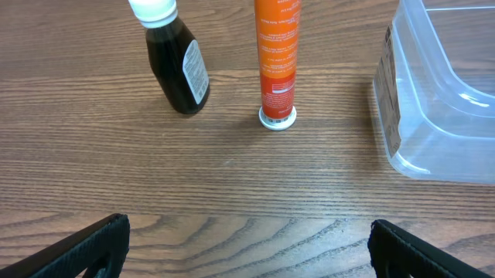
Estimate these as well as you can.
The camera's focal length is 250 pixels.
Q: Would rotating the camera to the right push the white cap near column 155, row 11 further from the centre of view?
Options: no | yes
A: yes
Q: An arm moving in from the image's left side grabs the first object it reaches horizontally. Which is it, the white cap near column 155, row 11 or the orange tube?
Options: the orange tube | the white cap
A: the white cap
